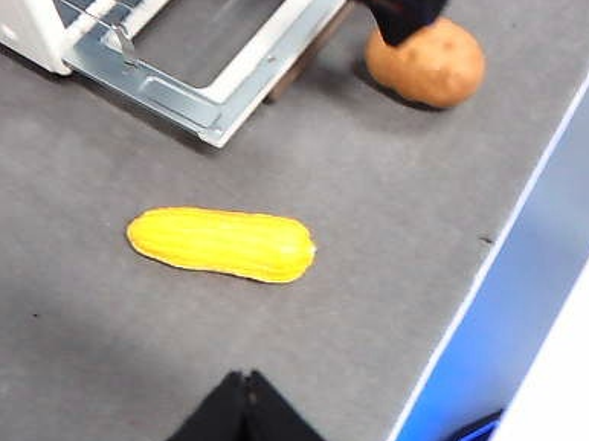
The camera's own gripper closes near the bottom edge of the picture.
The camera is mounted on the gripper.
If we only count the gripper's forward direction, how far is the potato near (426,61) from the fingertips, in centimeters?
42.5 centimeters
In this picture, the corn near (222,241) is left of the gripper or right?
left
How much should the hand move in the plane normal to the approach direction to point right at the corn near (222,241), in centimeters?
left: 1.6 centimeters, down: 8.5 centimeters
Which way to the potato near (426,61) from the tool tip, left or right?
right
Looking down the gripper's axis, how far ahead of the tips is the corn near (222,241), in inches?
13.3 inches
